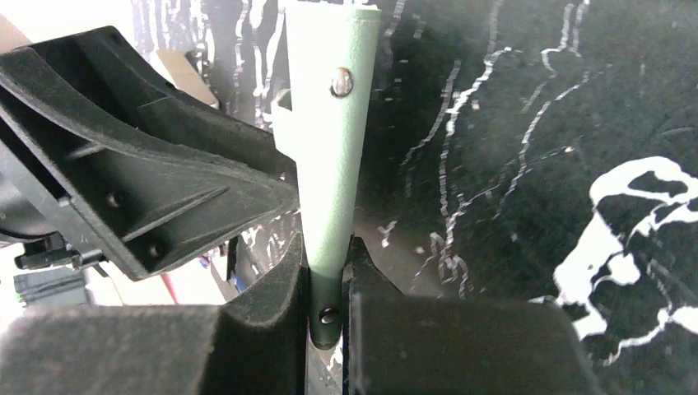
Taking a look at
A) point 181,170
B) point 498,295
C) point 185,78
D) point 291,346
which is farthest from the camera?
point 185,78

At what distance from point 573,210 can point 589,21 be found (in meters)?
0.051

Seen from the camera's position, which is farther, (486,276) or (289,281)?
(486,276)

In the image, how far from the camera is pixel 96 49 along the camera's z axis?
0.168 metres

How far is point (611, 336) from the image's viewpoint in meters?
0.103

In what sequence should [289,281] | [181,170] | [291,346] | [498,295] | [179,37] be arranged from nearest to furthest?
[291,346]
[289,281]
[498,295]
[181,170]
[179,37]

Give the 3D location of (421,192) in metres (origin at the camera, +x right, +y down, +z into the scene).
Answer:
(0.030, -0.003, 0.148)

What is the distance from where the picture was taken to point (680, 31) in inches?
3.13

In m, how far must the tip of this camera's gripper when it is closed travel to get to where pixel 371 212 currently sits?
0.034

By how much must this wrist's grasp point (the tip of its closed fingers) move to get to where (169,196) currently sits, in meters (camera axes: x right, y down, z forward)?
(-0.072, -0.020, 0.008)

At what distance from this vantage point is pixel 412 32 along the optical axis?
134 mm

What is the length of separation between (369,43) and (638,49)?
0.217ft

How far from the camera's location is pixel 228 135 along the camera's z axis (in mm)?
194

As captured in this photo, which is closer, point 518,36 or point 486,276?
point 518,36

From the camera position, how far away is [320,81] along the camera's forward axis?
3.07 inches

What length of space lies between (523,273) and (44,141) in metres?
0.175

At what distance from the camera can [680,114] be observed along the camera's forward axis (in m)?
0.082

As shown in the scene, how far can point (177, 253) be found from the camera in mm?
169

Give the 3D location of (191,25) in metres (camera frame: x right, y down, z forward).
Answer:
(-0.139, -0.154, 0.310)

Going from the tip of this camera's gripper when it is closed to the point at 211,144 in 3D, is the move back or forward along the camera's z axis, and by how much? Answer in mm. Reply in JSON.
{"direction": "forward", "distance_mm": 42}

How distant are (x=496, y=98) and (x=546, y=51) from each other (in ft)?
0.062

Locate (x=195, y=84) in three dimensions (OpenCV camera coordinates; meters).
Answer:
(-0.132, -0.100, 0.304)

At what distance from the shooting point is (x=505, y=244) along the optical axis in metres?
0.123

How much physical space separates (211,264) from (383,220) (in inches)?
12.63

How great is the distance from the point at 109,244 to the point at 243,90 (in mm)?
147

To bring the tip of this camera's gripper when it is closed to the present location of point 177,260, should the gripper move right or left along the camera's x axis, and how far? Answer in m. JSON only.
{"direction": "left", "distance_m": 0.073}
